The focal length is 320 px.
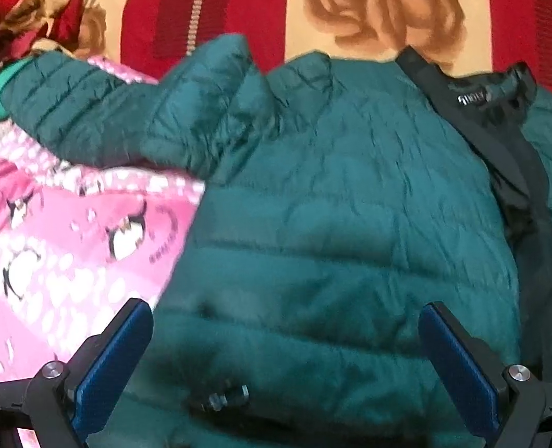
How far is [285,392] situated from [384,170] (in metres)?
0.162

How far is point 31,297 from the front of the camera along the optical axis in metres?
0.197

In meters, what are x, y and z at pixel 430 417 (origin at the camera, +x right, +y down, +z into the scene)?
(0.070, 0.090, 0.117)

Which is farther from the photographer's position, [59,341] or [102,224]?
[102,224]

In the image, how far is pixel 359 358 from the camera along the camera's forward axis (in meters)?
0.141

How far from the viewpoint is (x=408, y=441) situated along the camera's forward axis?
0.111 meters

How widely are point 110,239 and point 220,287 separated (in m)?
0.115

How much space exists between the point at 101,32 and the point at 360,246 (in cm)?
53.0

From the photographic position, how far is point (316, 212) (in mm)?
195

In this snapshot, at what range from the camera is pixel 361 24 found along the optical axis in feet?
1.066

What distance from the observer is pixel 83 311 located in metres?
0.184

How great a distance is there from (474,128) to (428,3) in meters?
0.181

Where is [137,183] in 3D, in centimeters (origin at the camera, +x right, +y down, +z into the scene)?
(-11.9, -3.5, 25.8)

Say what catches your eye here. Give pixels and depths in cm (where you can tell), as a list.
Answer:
- pink penguin-print blanket (3, 252)
- dark green quilted puffer jacket (331, 200): 20.1 cm

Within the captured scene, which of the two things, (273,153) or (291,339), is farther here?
(273,153)

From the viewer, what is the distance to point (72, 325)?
7.00 inches

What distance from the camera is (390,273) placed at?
0.168m

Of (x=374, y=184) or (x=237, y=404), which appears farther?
(x=374, y=184)
